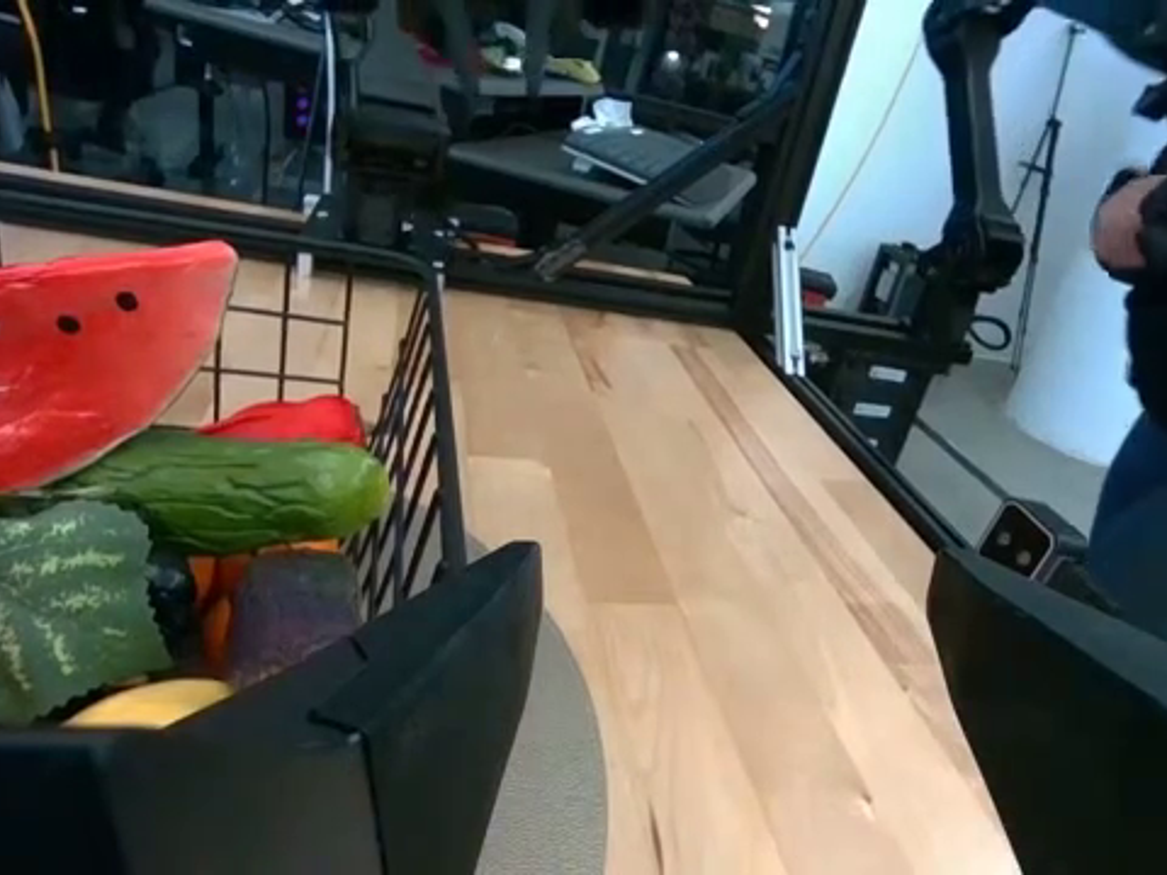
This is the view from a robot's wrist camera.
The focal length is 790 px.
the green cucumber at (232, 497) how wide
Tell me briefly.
Looks like 3.7 centimeters.
